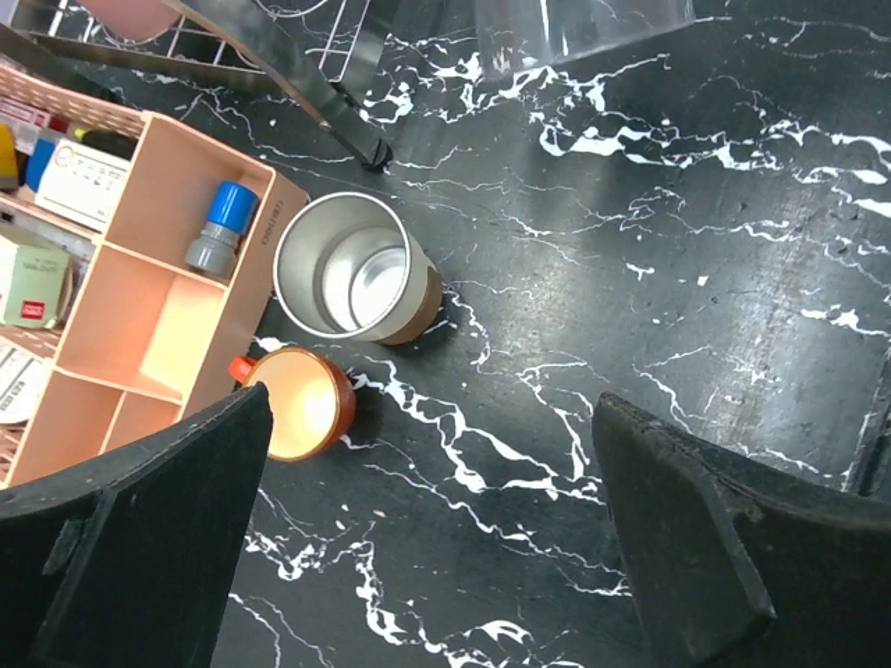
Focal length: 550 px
**Compared to the steel cup @ column 359, row 288, is the peach slotted organizer @ column 127, row 279 more to the left or to the right in this photo?
[a] right
[b] left**
[b]

**To bring the small orange-red cup @ column 300, row 404 into line with the stationary gripper, toward which side of the picture should it be moved?
[a] right
[b] left**
[a]

**The steel cup @ column 359, row 288 won't move. To reach it, does the small orange-red cup @ column 300, row 404 go up or down in the image?
[a] down
[b] up**
[b]

**In the camera image, is the small orange-red cup @ column 300, row 404 up or down from the peach slotted organizer @ column 127, row 279?
[a] up
[b] down**
[b]

